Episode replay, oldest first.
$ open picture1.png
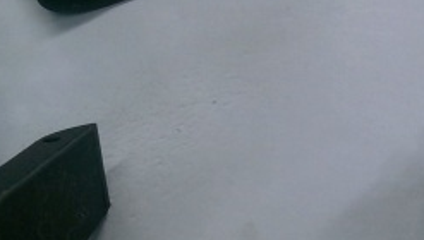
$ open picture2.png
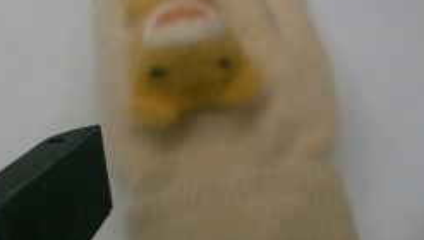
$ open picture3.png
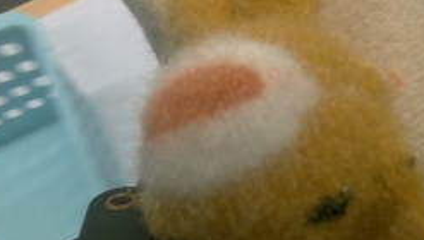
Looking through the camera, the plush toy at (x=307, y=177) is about 5.8 cm away.
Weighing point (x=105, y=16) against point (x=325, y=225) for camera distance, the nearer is point (x=325, y=225).
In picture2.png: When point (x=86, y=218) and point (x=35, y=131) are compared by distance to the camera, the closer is point (x=86, y=218).
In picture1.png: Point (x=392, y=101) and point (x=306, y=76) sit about 2.7 cm from each other.
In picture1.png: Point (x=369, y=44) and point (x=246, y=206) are 6.7 cm apart.
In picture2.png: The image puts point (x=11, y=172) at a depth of 7.1 cm.
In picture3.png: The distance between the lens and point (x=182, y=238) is 6.5 cm.
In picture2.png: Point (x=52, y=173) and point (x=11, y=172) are 0.7 cm apart.
